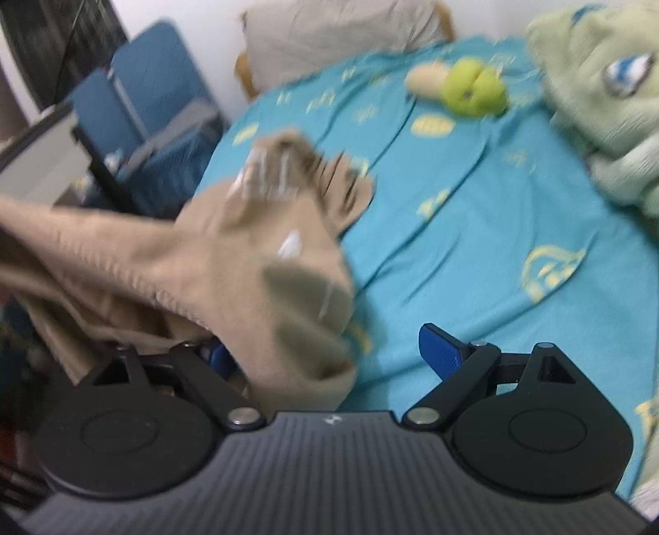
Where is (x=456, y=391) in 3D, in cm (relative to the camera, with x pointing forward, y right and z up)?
(6.6, 3.0, -3.4)

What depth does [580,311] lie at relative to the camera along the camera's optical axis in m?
0.181

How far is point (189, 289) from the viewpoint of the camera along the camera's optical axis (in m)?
0.101

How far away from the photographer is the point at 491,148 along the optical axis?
36.0 cm

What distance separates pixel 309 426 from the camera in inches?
2.13

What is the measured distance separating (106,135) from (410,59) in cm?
137.4

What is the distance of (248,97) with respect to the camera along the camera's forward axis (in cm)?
103.2

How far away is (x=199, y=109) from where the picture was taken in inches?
40.74

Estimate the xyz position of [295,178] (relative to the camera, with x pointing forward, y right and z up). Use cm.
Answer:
(30.6, -4.1, 7.9)

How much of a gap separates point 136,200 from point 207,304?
115.4cm

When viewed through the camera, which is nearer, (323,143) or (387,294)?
(387,294)

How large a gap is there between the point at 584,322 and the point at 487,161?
0.239 metres

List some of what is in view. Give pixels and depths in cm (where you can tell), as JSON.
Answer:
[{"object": "cream-and-green plush toy", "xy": [466, 87], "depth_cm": 39.9}, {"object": "tan garment", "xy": [255, 255]}, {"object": "pale green fleece blanket", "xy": [597, 82]}]

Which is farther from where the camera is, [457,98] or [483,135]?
[457,98]

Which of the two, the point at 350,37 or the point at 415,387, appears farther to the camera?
the point at 350,37

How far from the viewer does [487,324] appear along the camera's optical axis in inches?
7.95

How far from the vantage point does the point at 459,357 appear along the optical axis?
9.5 cm

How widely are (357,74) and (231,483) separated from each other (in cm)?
83.9
